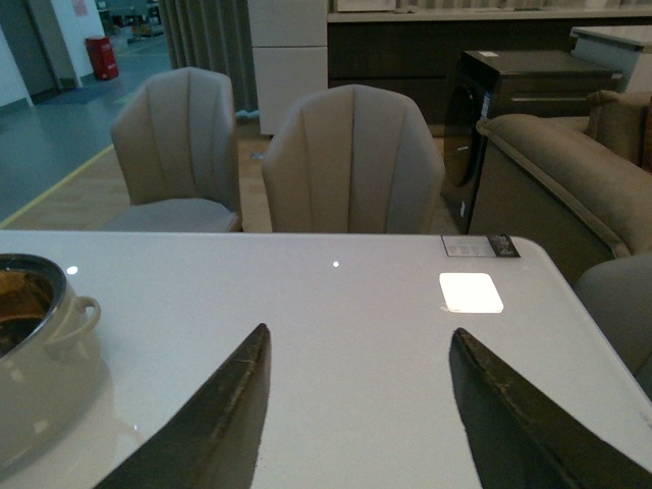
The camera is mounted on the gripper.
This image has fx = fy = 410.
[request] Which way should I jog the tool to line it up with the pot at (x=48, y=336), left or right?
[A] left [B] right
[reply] A
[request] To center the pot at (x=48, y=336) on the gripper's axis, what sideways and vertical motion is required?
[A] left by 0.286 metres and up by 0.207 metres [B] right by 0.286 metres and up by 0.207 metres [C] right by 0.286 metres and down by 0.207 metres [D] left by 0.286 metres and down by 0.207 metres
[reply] D
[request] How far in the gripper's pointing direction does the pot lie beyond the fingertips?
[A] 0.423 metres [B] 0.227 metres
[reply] B
